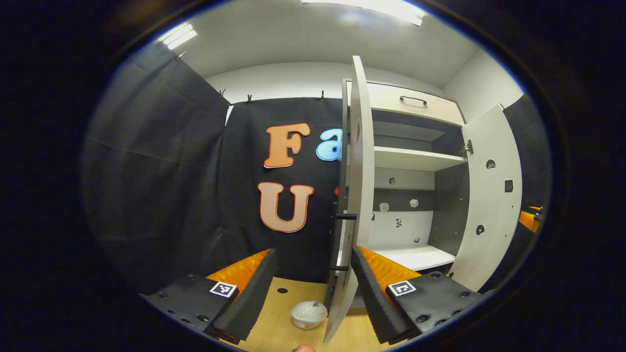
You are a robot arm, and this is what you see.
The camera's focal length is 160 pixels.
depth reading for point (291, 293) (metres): 0.232
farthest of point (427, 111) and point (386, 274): point (427, 111)
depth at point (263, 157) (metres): 0.295
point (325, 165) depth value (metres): 0.284
